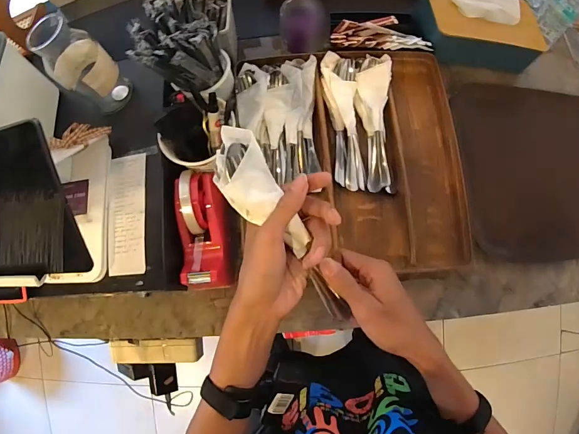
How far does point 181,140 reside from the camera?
1.632 ft

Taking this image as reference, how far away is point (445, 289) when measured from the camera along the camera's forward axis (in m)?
0.54

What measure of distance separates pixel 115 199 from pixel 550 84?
80.6 cm

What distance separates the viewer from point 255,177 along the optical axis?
0.34m

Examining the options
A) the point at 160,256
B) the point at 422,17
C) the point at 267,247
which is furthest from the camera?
the point at 422,17

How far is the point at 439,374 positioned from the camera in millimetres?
327

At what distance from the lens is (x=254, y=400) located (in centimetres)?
34.9

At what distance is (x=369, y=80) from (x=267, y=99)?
160 millimetres

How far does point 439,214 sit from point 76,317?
2.055ft

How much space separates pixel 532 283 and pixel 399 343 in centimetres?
37.5

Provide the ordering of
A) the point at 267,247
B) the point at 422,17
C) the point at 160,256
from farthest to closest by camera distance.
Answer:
1. the point at 422,17
2. the point at 160,256
3. the point at 267,247

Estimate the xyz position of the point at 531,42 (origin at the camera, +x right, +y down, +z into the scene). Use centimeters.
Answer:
(41.8, -31.9, 52.5)

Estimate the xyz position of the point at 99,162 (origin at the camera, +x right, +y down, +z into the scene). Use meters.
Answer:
(-0.268, -0.086, 0.499)

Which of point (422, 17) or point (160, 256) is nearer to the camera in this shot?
point (160, 256)

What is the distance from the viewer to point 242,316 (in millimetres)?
335

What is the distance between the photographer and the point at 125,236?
1.592ft

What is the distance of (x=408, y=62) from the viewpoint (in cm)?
61.4

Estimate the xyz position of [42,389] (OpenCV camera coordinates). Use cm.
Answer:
(-124.6, 82.8, 150.0)

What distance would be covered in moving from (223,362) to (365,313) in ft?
0.46

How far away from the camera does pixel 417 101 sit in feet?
1.99

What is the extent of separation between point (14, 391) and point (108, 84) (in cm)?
194.2

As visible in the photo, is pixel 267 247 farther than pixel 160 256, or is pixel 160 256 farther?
pixel 160 256
